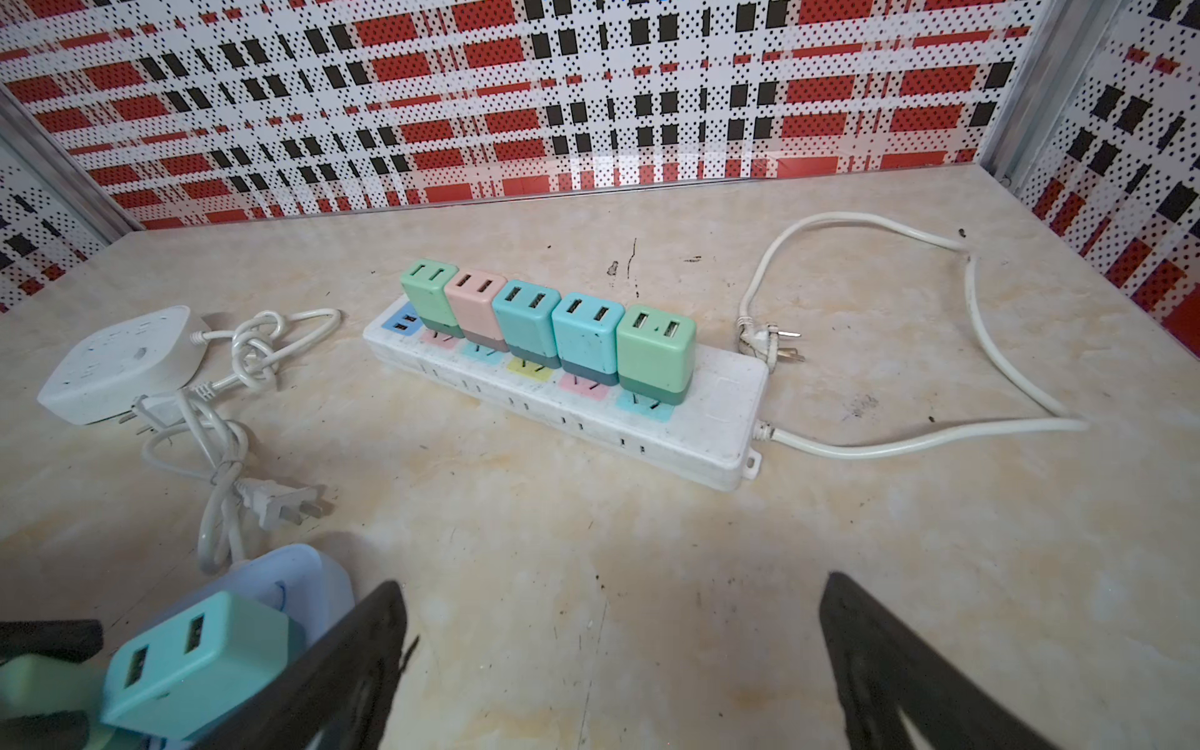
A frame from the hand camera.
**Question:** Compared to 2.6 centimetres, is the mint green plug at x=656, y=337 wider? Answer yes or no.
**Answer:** Yes

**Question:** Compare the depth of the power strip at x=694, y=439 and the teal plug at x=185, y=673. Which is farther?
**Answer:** The power strip

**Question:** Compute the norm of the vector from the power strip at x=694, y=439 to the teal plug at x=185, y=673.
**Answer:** ~22.2 centimetres

